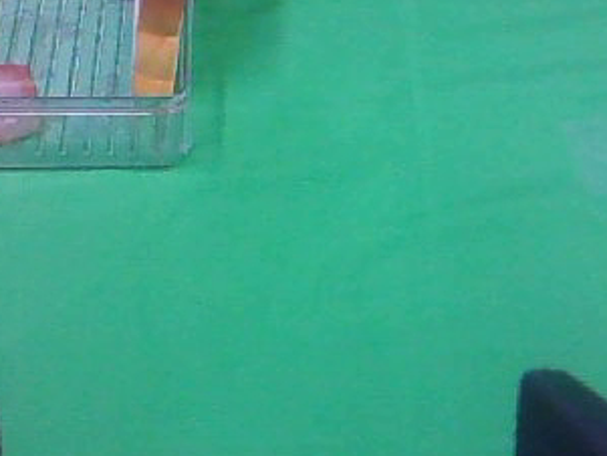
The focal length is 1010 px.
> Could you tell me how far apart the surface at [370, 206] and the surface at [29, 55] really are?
Approximately 192 millimetres.
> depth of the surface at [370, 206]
Around 455 millimetres.
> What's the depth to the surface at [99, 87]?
The depth is 491 millimetres.
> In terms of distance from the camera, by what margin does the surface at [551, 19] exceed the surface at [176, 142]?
Around 73 millimetres, I think.
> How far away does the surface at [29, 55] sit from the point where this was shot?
I'd estimate 502 millimetres.
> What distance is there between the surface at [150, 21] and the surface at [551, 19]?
That's roughly 225 millimetres.
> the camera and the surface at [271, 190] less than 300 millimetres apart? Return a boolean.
false
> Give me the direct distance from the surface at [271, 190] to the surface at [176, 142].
Roughly 50 millimetres in a straight line.
